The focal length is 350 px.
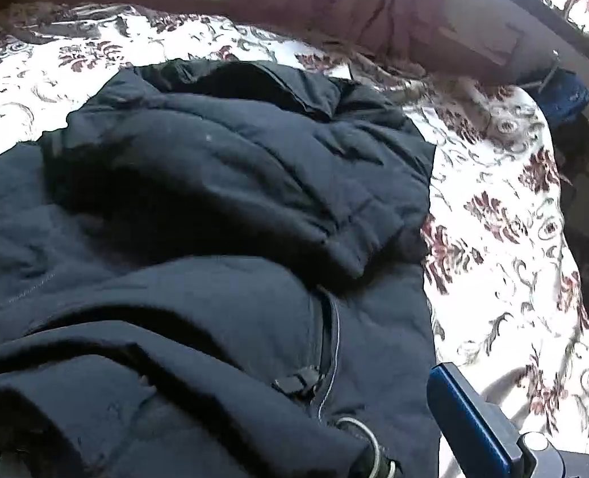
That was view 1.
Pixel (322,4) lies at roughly 94.0 centimeters from the camera.
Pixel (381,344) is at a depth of 26.0 centimeters.
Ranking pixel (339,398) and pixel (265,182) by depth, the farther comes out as pixel (265,182).
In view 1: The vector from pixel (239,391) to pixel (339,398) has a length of 9.5 centimeters.
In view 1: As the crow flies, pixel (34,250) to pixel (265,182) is 20.7 centimeters.
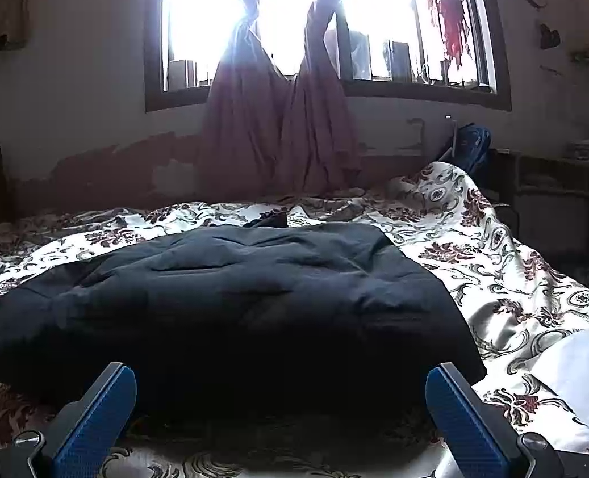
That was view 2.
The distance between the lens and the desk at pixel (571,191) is 120.4 centimeters.
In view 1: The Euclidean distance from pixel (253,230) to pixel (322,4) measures 102.1 centimeters.
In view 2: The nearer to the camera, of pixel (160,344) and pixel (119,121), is pixel (160,344).
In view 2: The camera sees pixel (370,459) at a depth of 21.3 centimeters.
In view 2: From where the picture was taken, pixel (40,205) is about 142.7 centimeters away.
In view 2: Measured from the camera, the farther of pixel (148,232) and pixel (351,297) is pixel (148,232).
